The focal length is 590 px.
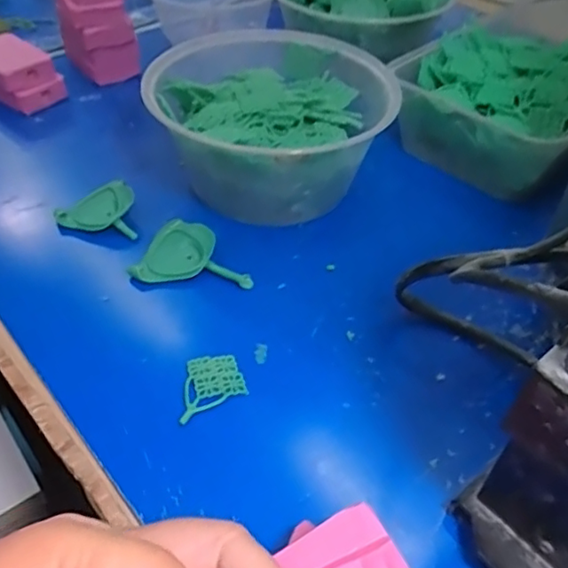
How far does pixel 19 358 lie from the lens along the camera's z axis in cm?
32.0

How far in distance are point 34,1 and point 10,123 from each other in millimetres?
336

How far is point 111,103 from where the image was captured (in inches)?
19.78

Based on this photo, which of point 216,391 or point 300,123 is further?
point 300,123

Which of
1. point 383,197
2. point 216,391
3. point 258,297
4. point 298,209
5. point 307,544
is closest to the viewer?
point 307,544

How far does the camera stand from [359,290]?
365mm

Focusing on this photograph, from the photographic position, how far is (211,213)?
1.361ft

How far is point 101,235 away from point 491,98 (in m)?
0.293

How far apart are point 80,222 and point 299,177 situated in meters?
0.148

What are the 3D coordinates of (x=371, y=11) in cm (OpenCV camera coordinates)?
(7.2, -22.5, 48.8)

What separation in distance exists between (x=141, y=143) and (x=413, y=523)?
0.347 m

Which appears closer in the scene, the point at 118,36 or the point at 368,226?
the point at 368,226

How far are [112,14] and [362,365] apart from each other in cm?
37.3

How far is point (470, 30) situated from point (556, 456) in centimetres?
38.5

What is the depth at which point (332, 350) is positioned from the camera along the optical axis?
13.03 inches

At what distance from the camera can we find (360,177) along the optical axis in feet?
1.476

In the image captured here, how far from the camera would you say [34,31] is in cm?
63.2

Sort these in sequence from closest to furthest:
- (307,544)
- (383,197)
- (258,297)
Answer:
(307,544) → (258,297) → (383,197)

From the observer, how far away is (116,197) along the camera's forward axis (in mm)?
399

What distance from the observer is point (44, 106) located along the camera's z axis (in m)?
0.507

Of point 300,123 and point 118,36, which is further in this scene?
point 118,36

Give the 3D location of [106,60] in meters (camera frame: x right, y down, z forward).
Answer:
(-0.157, -0.197, 0.519)

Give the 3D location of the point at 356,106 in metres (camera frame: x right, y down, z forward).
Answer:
(0.052, -0.129, 0.426)
